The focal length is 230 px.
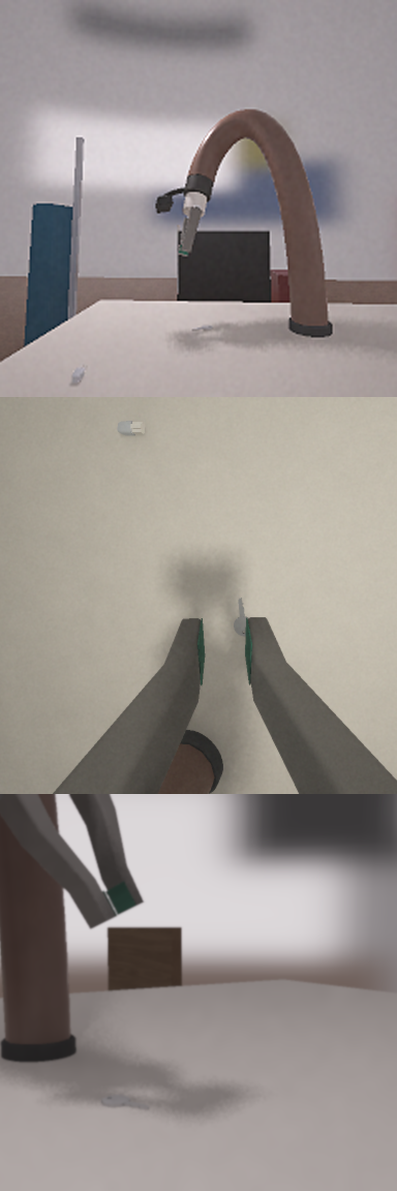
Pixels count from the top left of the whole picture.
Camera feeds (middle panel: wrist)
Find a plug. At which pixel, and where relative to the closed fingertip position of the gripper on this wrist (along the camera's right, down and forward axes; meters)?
[131,428], offset (-0.097, -0.233, 0.187)

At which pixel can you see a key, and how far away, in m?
[241,620], 0.281 m

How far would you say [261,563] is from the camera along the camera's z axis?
263 millimetres

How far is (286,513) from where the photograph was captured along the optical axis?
241 millimetres

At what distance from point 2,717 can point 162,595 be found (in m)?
0.568

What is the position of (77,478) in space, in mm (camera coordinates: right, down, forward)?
(-180, -179, 373)

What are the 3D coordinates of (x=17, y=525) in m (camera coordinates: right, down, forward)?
(-0.325, -0.127, 0.458)

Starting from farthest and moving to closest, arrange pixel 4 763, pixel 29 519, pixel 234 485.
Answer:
1. pixel 4 763
2. pixel 29 519
3. pixel 234 485

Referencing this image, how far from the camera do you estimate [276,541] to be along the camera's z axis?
251 millimetres

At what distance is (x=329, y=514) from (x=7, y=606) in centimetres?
60.3

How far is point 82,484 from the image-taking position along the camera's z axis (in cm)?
37.1

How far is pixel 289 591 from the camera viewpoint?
252 millimetres

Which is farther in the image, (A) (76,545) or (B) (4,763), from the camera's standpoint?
(B) (4,763)

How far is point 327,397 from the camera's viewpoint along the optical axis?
209 millimetres

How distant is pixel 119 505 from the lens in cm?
34.5

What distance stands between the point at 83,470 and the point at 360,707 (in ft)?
1.590

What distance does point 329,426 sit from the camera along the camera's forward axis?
0.212 meters

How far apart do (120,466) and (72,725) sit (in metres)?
0.478
